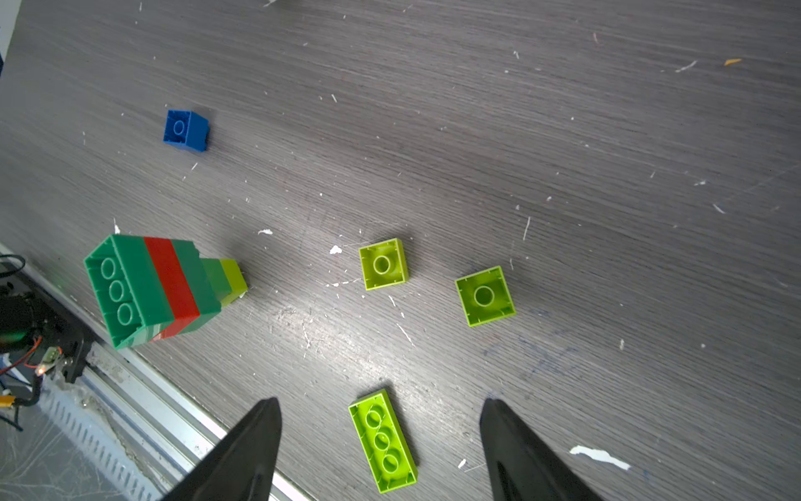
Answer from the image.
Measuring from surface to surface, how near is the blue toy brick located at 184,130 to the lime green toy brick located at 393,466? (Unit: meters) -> 0.270 m
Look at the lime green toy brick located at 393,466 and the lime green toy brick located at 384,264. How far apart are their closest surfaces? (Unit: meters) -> 0.075 m
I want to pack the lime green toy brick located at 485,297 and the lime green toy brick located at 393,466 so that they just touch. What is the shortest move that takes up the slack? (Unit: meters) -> 0.085 m
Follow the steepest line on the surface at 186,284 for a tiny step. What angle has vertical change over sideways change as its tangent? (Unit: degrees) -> 82 degrees
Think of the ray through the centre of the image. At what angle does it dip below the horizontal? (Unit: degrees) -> 76 degrees
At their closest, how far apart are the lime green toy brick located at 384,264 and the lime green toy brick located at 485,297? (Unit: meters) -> 0.036 m
